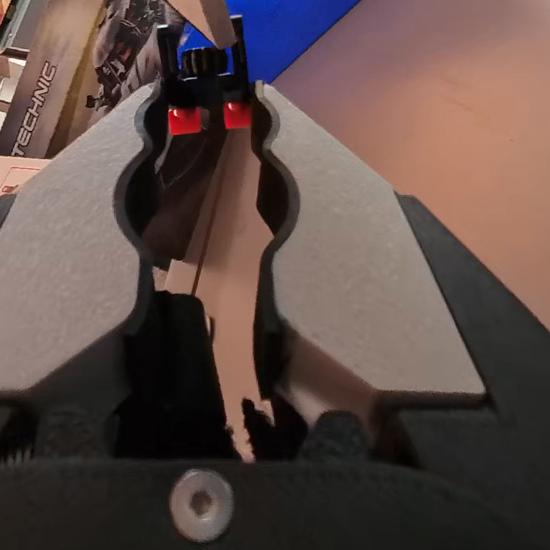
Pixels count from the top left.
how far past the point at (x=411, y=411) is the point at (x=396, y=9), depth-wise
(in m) 0.237 meters
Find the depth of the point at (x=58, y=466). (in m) 0.056 meters
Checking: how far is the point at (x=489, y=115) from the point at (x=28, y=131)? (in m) 0.522 meters
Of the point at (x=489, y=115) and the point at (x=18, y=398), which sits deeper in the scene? the point at (x=489, y=115)
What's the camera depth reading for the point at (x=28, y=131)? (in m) 0.558 meters
